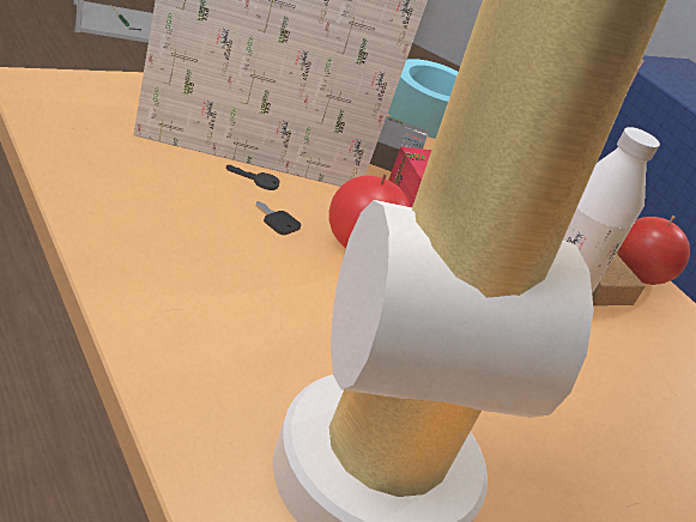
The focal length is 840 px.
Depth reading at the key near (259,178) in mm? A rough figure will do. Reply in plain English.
The camera's distance to the key near (259,178) comes out to 785 mm.
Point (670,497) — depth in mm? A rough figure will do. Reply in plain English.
Point (670,497) lies at roughly 610 mm from the camera.
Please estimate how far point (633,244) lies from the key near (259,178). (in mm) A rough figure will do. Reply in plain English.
The distance of point (633,244) from the key near (259,178) is about 366 mm.
